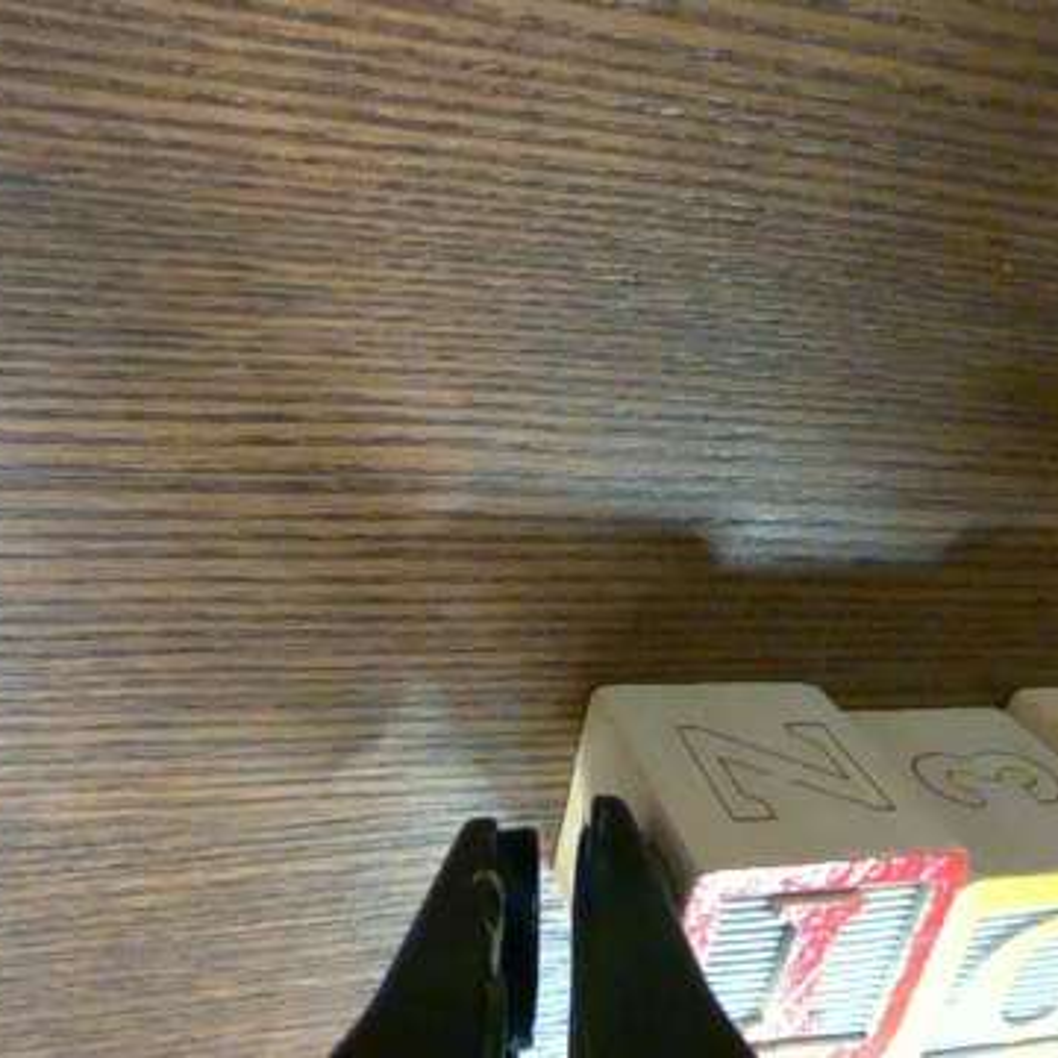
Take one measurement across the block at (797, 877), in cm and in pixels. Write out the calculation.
True span ≈ 4.3 cm
Endpoints: (590, 709), (919, 976)
Span in pixels = √((919 − 590)² + (976 − 709)²) = 424 px
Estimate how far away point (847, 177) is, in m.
0.094
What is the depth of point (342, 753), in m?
0.107
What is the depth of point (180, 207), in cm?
8.2
